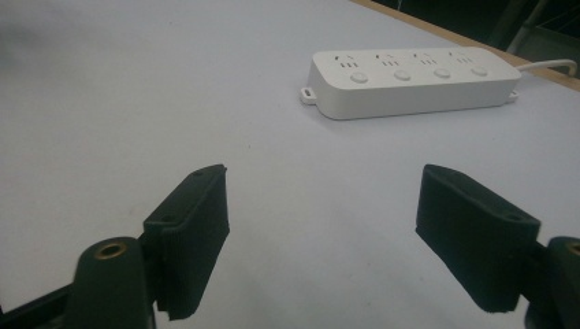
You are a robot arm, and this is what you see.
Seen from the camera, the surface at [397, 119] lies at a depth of 10.5 in.
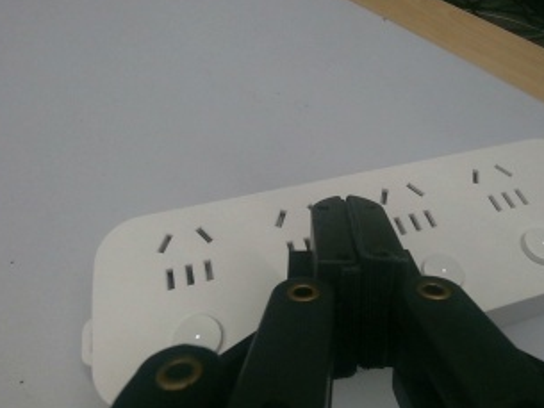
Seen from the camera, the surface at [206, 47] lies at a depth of 10.3 in.
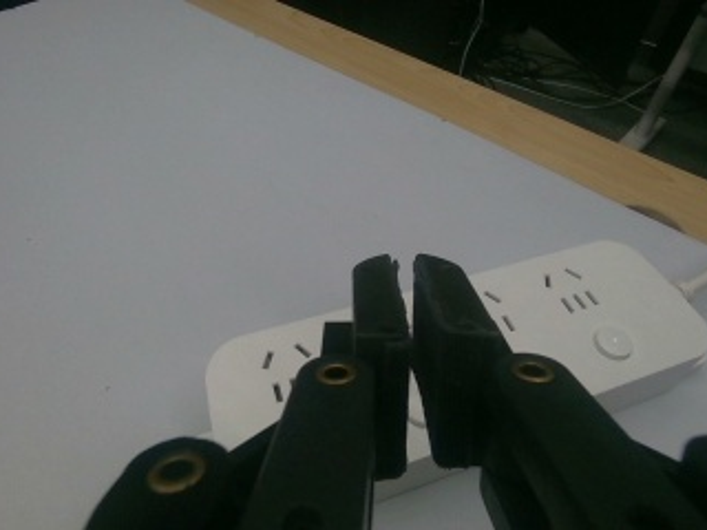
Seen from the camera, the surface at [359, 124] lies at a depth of 13.5 in.
